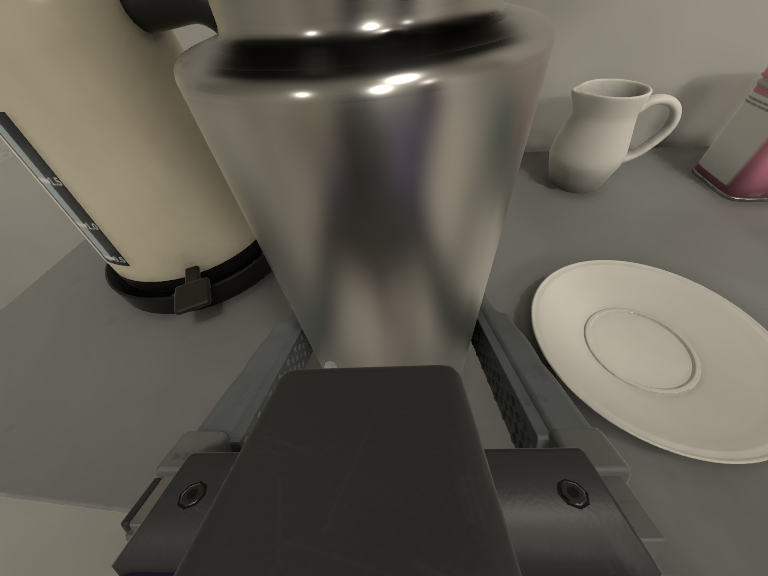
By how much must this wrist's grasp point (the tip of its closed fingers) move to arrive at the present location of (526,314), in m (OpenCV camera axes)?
(0.113, 0.016, 0.072)

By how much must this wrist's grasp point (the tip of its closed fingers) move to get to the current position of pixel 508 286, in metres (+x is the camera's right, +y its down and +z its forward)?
(0.107, -0.007, 0.093)

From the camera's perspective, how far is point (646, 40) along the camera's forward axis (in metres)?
0.328

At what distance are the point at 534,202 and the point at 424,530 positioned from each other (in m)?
0.379

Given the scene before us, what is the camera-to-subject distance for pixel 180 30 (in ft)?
1.184

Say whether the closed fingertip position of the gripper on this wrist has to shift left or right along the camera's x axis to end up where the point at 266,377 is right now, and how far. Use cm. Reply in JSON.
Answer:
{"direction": "left", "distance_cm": 4.4}

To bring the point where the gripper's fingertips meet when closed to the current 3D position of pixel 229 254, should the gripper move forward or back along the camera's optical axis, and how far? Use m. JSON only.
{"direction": "forward", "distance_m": 0.094}

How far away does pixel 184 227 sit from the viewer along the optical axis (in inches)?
9.04

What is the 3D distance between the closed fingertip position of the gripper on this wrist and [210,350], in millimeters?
170

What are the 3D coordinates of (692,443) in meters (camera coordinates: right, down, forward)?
(0.165, 0.083, 0.156)

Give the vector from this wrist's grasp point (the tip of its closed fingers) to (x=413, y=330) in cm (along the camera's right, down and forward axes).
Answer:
(0.4, 0.6, -8.8)

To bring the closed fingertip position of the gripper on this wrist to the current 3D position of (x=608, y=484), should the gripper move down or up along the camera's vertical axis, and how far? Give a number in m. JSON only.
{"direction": "down", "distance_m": 0.035}

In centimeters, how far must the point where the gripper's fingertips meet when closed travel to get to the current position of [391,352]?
8.2

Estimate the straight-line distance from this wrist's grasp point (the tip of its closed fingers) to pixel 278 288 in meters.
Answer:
0.154

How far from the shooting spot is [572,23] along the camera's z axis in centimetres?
32.4

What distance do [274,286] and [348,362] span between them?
21.0 cm

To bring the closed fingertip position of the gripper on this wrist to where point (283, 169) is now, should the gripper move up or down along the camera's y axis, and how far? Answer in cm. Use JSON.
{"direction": "up", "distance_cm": 2.5}

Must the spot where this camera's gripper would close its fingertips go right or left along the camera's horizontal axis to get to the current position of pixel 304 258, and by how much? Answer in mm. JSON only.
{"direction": "left", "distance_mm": 22}

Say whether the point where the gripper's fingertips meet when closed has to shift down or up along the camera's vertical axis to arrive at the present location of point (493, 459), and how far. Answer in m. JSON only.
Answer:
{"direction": "down", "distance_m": 0.027}

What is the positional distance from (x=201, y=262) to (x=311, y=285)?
0.229 meters
